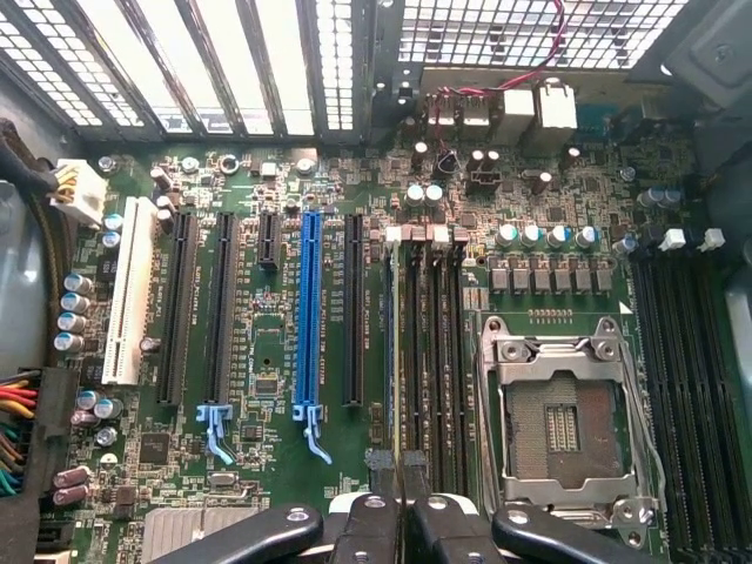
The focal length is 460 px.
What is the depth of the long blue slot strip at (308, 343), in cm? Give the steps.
True size ≈ 10.8 cm
Endpoints: (304, 214), (313, 453)
Size in pixels = √((313 − 304)² + (453 − 214)²) = 239 px
Distance from the camera = focal length × true size / size in pixels = 460 × 10.8 / 239 = 20.8 cm
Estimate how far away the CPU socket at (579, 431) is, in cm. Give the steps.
True size ≈ 7.9 cm
Endpoints: (479, 431), (649, 431)
Size in pixels = 649 − 479 = 170 px
Distance from the camera = focal length × true size / size in pixels = 460 × 7.9 / 170 = 21.4 cm
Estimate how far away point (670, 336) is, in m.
0.224
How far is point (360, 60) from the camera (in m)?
0.184
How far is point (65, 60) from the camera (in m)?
0.183
